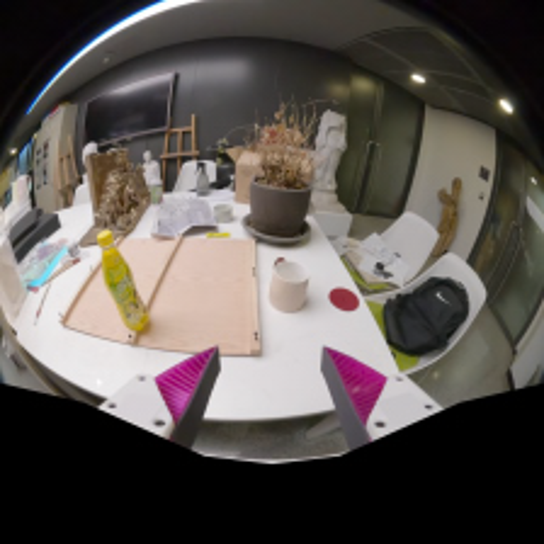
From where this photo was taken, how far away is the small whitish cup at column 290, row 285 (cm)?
approximately 46.6 centimeters
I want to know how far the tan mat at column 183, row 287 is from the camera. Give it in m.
approximately 0.536 meters
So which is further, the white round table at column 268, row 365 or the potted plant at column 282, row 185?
the potted plant
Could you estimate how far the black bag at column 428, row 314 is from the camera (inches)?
approximately 28.8 inches
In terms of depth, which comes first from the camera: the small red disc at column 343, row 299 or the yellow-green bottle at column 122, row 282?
the yellow-green bottle
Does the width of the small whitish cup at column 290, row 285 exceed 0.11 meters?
nope
